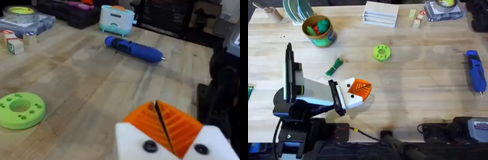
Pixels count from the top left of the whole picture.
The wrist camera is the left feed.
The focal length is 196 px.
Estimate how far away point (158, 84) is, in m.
0.550
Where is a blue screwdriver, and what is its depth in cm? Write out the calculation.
Position in the image: (133, 48)
Endpoints: (105, 39), (163, 59)
Size in pixels = √((163 − 105)² + (59 − 39)²) = 61 px
Real size ≈ 21.0 cm
Depth = focal length × real size / size in pixels = 196 × 21.0 / 61 = 67.5 cm
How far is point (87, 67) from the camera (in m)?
0.562
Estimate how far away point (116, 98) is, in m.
0.466
